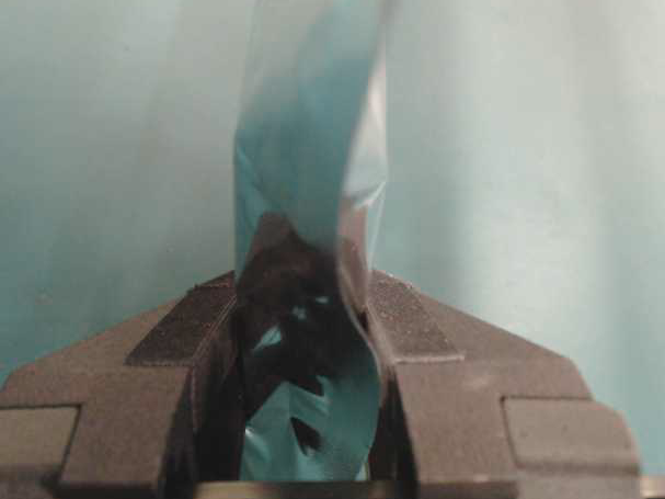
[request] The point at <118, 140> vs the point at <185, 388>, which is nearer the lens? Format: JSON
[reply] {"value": "point at <185, 388>"}
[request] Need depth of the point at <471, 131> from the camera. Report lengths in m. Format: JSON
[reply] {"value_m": 0.209}
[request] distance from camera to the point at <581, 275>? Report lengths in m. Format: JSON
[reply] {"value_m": 0.198}
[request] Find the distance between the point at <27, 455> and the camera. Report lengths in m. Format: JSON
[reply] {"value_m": 0.081}
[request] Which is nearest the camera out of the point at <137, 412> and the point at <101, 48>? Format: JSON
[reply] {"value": "point at <137, 412>"}
